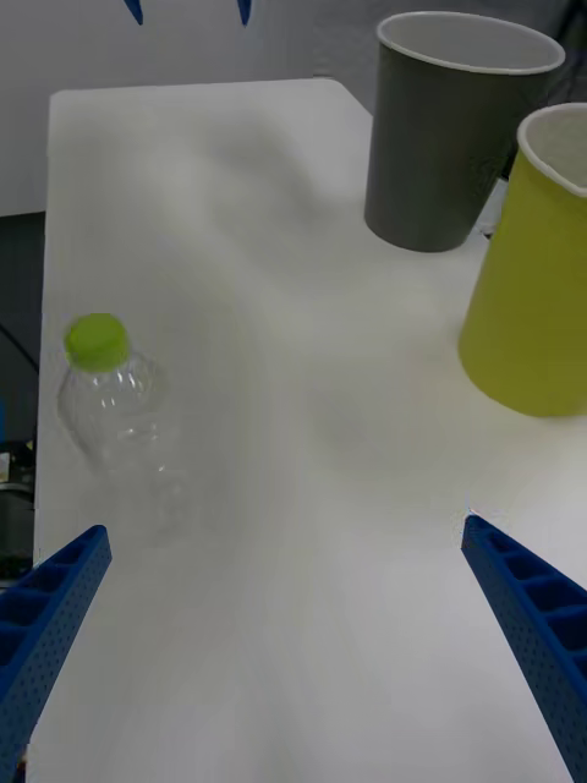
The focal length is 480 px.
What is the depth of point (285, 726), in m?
0.310
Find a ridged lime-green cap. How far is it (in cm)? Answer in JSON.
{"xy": [97, 340], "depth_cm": 24.3}
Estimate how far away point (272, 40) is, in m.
1.724
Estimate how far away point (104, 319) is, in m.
0.252
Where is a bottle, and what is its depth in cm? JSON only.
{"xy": [113, 404], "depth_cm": 26.0}
